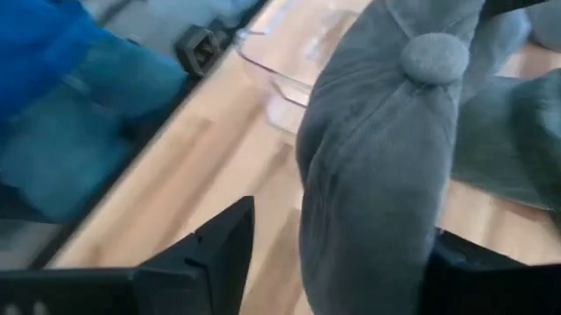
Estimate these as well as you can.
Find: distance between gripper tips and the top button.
around 2.5 inches
